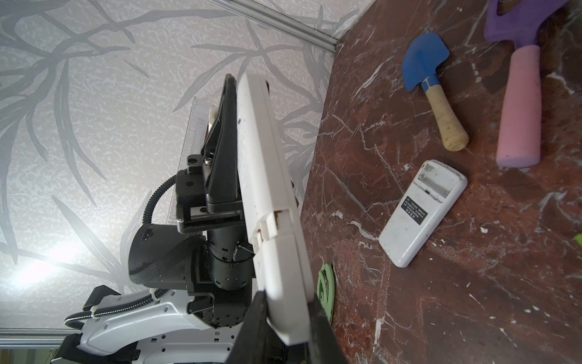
The along-axis distance from the fingertips to the white remote control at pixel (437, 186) works out to 15.3 cm.
The lateral move that lines the hand up with the blue shovel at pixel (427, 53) is 21.6 cm to the right.
In the gripper's frame, the blue shovel sits relative to its pointing line, up or down, at 11.1 cm up.
Counting only the direction the gripper points, the blue shovel is ahead of the jaw tips by 28.5 cm.
The side of the gripper that the white remote control is on is the right.
